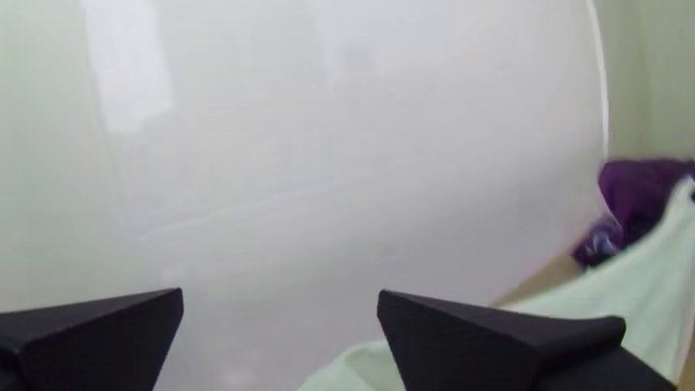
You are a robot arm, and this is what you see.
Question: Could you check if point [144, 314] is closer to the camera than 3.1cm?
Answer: No.

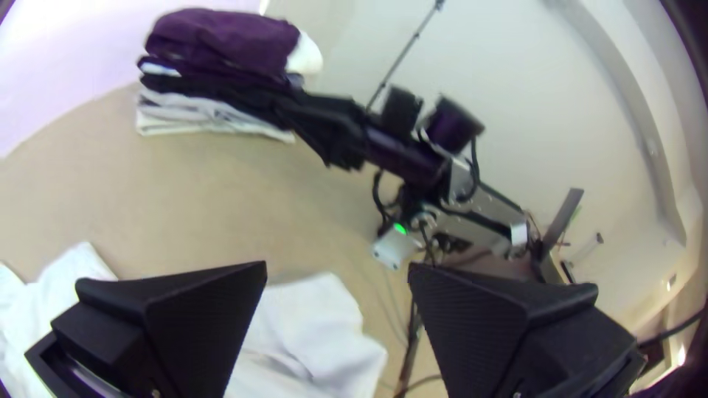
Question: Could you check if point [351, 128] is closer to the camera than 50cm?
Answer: Yes.

